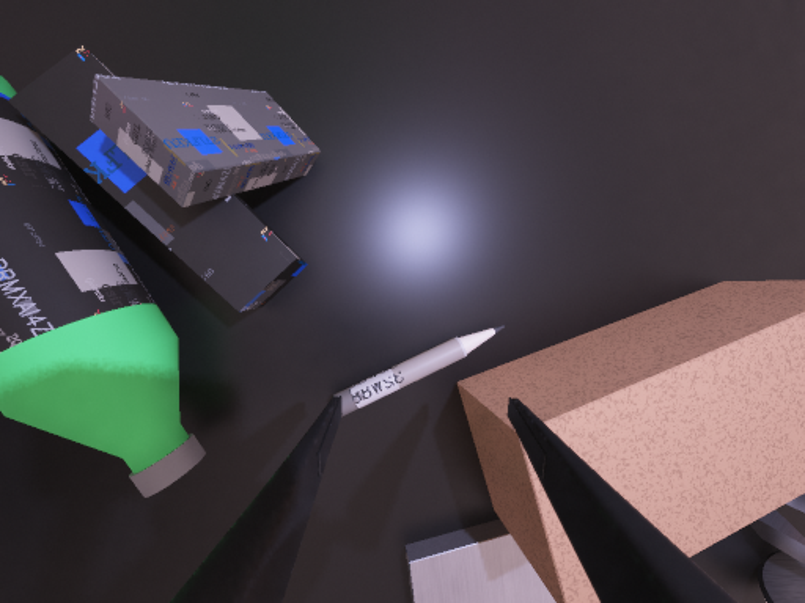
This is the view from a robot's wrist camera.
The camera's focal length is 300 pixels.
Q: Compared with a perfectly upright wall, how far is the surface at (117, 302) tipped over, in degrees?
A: 23
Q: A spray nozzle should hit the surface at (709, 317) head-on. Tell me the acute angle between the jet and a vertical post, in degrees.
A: 90
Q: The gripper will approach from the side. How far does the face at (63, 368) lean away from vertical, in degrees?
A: 71
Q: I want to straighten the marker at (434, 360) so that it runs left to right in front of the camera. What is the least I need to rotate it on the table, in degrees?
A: 23
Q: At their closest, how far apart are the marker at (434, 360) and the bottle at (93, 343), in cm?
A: 7.4
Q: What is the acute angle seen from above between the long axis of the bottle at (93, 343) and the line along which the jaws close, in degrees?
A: 61
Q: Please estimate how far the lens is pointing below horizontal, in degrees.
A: 79
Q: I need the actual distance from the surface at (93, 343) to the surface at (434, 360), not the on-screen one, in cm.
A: 17.5
